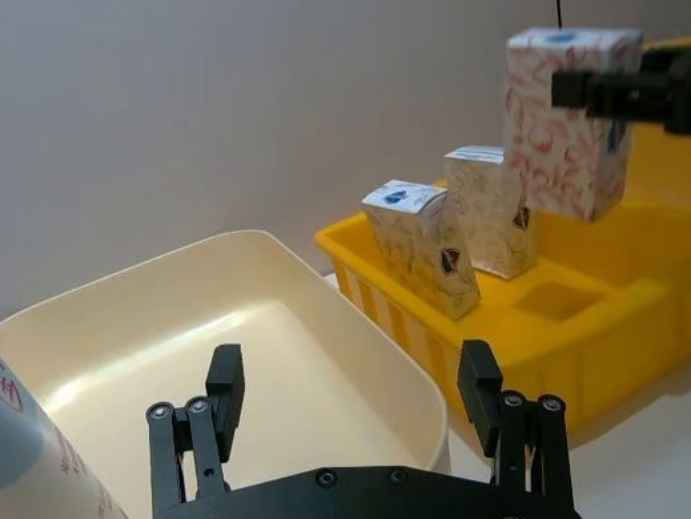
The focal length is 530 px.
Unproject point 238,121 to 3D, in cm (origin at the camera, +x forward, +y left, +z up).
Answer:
(45.4, 9.3, 12.0)

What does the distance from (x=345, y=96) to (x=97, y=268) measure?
269mm

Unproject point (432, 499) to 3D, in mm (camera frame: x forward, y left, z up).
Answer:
(121, -20, -56)

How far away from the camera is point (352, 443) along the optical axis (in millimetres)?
315

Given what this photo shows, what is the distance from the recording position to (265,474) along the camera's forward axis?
1.016 ft

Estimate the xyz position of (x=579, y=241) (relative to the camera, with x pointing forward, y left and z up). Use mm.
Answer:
(398, -177, 14)

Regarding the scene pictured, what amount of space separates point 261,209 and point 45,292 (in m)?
0.196

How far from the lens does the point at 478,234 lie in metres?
0.437

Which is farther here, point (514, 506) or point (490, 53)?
point (490, 53)

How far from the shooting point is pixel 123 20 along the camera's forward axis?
0.394 metres

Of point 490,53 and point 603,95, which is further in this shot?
point 490,53

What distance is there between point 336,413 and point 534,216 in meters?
0.221

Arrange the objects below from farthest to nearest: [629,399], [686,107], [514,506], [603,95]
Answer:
1. [629,399]
2. [603,95]
3. [686,107]
4. [514,506]

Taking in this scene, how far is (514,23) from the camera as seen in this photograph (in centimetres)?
53.7

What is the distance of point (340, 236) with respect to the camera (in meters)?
0.441

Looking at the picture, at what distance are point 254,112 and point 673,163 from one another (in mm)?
343

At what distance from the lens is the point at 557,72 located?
261 millimetres

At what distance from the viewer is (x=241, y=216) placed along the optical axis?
18.93 inches

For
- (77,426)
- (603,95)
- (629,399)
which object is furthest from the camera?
(77,426)

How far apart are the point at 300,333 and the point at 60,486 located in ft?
0.795

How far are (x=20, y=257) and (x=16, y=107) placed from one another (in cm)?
11.8

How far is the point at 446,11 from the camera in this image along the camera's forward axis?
1.649 ft

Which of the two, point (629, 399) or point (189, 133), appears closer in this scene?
point (629, 399)
